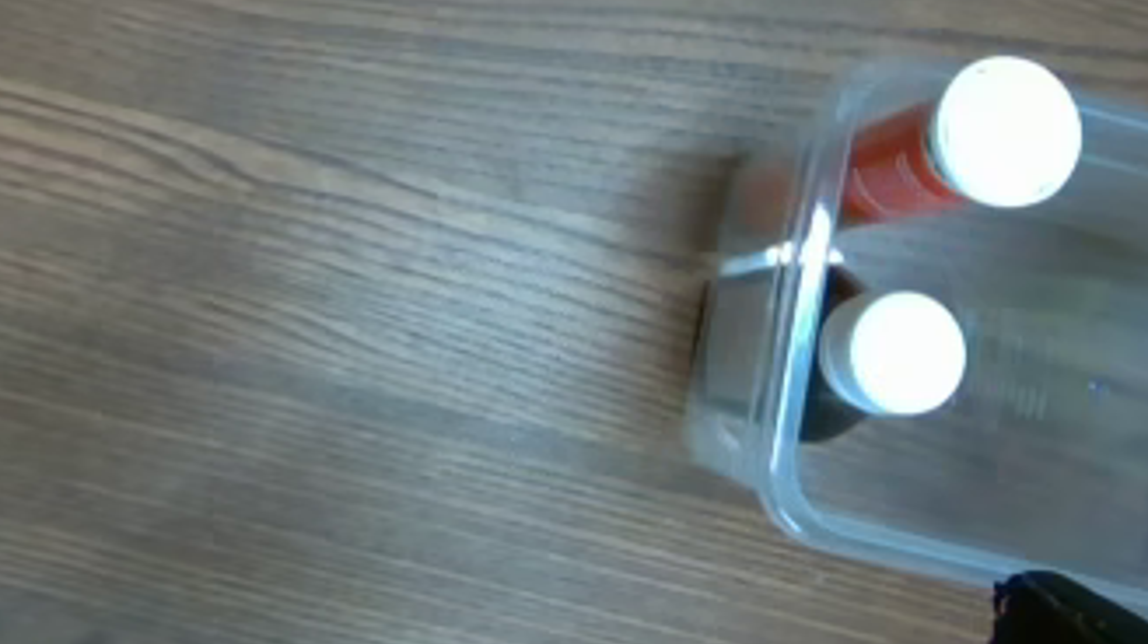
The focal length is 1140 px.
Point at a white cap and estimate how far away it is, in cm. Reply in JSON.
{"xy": [1009, 124], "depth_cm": 25.6}
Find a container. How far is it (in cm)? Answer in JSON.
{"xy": [1041, 474], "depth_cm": 39.7}
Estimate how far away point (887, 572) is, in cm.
38.6
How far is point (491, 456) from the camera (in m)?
0.373
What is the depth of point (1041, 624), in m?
0.087
